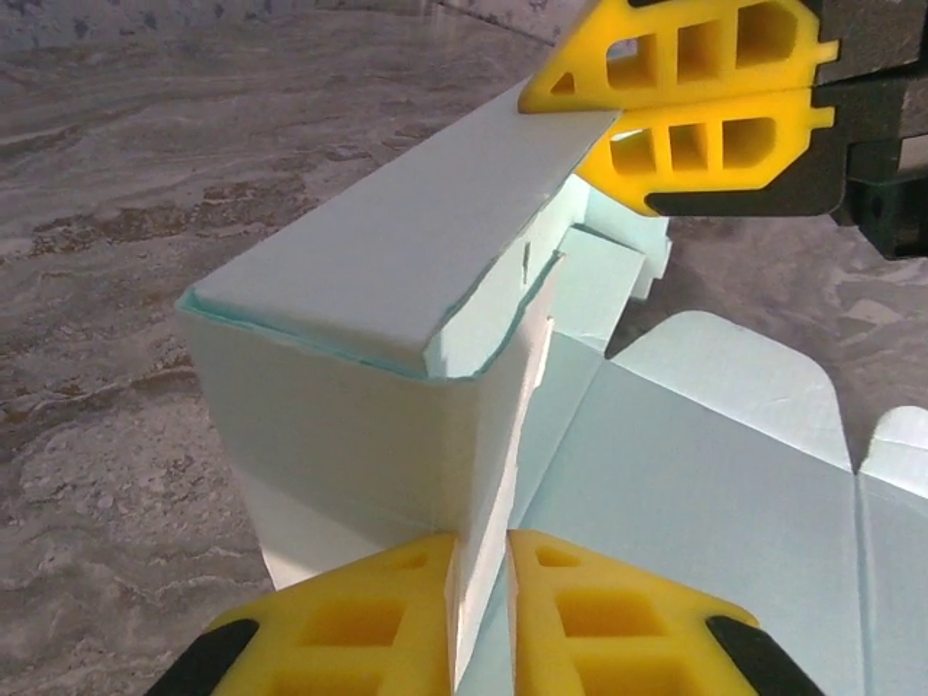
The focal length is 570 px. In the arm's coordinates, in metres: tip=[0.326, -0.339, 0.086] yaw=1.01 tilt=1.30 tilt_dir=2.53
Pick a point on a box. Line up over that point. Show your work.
Box: pixel (377, 277)
Where the gripper would land: (479, 563)
Error right in the image ≈ -0.020 m
Error up in the image ≈ 0.017 m
Image right, in the arm's axes = (cos(yaw), sin(yaw)) = (cos(1.01), sin(1.01)) = (0.532, 0.847)
Image up, in the arm's axes = (-sin(yaw), cos(yaw)) = (-0.847, 0.532)
Move = error right · image right + error up · image up = -0.020 · (0.532, 0.847) + 0.017 · (-0.847, 0.532) = (-0.025, -0.008) m
Target = tip + move = (0.326, -0.339) + (-0.025, -0.008) = (0.301, -0.347) m
Length of the move = √((-0.025)² + (-0.008)²) = 0.026 m
Lined up to begin with (within 0.02 m)? 0.026 ≥ 0.02, so no
